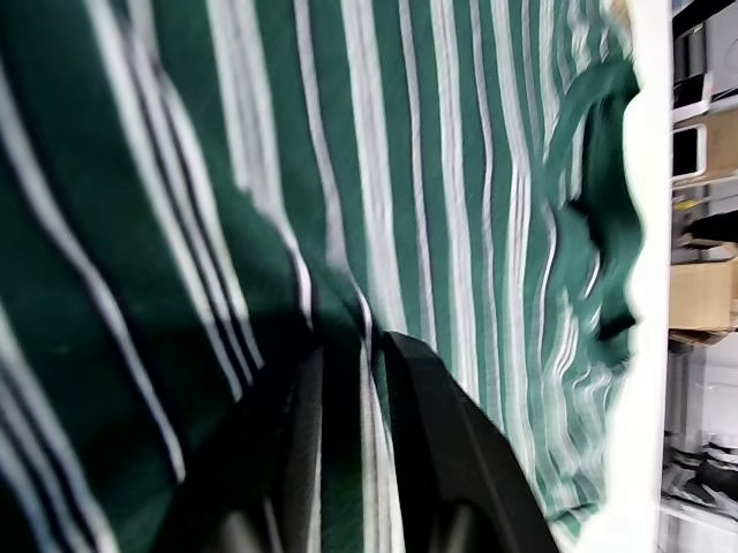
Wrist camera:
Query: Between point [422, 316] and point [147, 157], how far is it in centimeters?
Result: Taking depth into account, point [147, 157] and point [422, 316] are 9.0 cm apart.
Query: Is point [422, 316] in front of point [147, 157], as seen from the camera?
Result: nope
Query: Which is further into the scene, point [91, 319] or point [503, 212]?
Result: Out of point [91, 319] and point [503, 212], the one further from the camera is point [503, 212].
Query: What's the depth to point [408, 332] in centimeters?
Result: The distance between the lens and point [408, 332] is 12.0 cm.
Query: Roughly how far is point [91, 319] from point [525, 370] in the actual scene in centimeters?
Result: From point [91, 319] to point [525, 370] it is 17.1 cm.
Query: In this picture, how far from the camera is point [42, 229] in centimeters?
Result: Point [42, 229] sits 6.1 cm from the camera.
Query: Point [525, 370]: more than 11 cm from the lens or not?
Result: yep
